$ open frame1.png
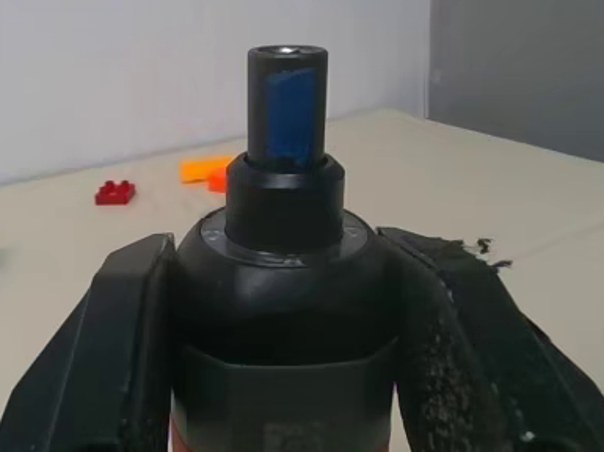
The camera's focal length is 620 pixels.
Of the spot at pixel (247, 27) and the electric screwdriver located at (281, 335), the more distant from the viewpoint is the spot at pixel (247, 27).
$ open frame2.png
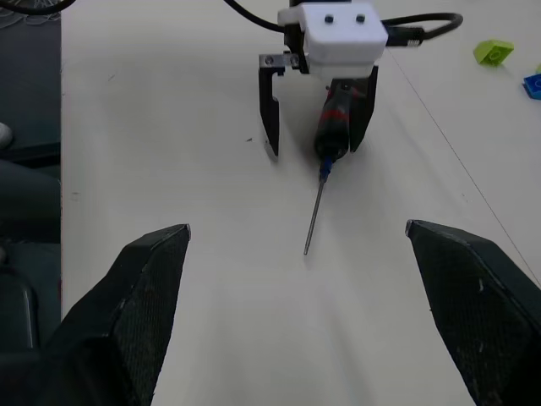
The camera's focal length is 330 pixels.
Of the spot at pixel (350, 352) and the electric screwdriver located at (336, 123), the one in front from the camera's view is the spot at pixel (350, 352).
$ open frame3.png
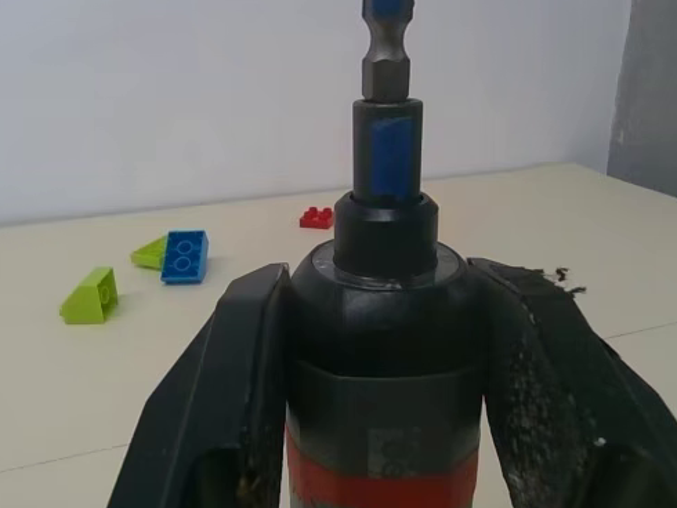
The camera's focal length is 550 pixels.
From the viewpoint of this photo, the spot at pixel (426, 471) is 8.6 centimetres away.
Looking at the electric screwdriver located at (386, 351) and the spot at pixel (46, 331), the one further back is the spot at pixel (46, 331).
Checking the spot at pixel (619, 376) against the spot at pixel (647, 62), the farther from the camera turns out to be the spot at pixel (647, 62).
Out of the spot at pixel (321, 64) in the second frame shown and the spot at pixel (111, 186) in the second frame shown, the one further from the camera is the spot at pixel (111, 186) in the second frame shown.
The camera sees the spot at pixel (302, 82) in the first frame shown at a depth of 7.7 centimetres.
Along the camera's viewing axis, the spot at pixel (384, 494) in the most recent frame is 8.7 centimetres out.
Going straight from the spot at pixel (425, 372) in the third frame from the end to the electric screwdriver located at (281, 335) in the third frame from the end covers 1.8 centimetres.
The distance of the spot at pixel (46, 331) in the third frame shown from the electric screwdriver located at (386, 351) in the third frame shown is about 37.3 centimetres.
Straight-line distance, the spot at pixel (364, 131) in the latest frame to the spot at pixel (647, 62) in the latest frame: 78.2 centimetres.
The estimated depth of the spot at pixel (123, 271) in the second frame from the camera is 6.7 centimetres.
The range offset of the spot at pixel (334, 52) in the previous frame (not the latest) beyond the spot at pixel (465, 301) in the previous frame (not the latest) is 12.4 centimetres.
